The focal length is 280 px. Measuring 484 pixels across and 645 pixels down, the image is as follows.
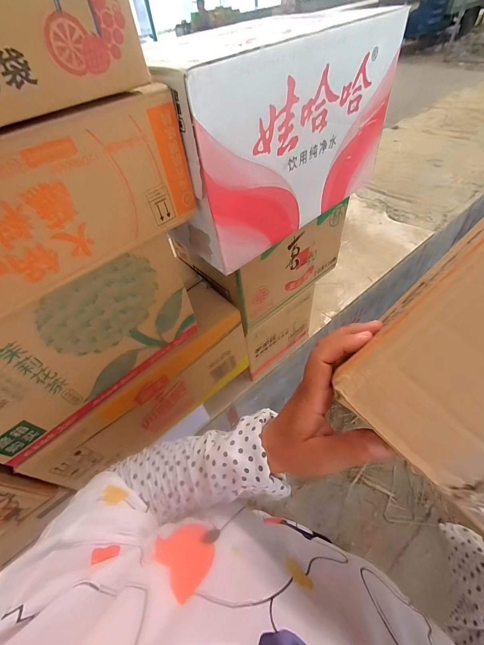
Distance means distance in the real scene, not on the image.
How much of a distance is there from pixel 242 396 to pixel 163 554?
1.712ft

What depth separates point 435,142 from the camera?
152.1 cm

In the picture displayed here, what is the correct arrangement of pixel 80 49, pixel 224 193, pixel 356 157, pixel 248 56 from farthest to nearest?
pixel 356 157 > pixel 224 193 > pixel 248 56 > pixel 80 49

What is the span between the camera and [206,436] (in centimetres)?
32.7

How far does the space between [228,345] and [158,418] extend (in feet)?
0.634

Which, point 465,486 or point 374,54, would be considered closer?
point 465,486

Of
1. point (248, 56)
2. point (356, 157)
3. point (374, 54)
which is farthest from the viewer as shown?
point (356, 157)

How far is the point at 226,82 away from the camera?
26.1cm

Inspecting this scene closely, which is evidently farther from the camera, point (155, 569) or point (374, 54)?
point (374, 54)

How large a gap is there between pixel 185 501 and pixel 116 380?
0.680 feet

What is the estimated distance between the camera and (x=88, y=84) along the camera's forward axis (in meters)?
0.201

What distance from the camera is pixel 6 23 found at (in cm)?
16.1

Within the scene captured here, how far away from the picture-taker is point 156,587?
20.2 centimetres

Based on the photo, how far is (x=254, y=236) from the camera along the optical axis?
402 millimetres

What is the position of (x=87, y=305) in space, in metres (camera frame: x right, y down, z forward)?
(-0.179, -0.020, 0.320)

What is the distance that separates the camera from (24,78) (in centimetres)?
17.7

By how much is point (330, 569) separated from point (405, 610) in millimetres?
74

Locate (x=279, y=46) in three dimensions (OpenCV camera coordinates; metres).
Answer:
(0.037, -0.273, 0.272)

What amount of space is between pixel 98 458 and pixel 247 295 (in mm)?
386

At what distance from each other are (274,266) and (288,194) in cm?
14.6

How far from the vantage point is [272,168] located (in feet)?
1.171

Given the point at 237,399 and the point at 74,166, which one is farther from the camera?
the point at 237,399

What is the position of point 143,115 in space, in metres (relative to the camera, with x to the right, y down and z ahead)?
(-0.088, -0.186, 0.249)
